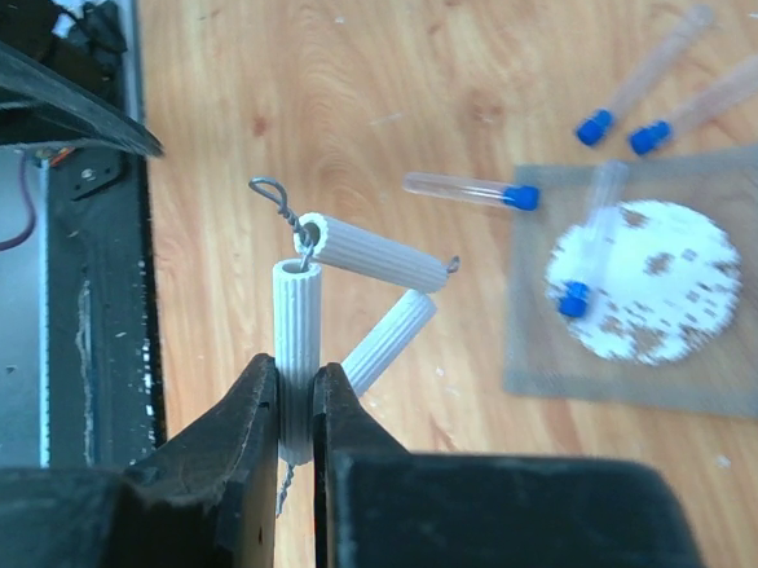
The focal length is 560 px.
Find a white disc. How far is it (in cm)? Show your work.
Location: (664, 299)
Endpoints: (631, 360), (698, 213)
Apparent size = sqrt((698 - 631)^2 + (360 - 213)^2) = 162 px
True size ≈ 7.8 cm
Distance from the camera = focal length * true size / apparent size = 560 * 7.8 / 162 = 27.0 cm
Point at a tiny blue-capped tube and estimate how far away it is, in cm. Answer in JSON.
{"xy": [462, 189], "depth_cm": 32.8}
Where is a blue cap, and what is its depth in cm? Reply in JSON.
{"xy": [648, 137], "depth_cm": 27.8}
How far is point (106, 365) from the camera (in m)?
0.451
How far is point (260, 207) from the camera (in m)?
0.405
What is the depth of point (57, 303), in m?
0.495
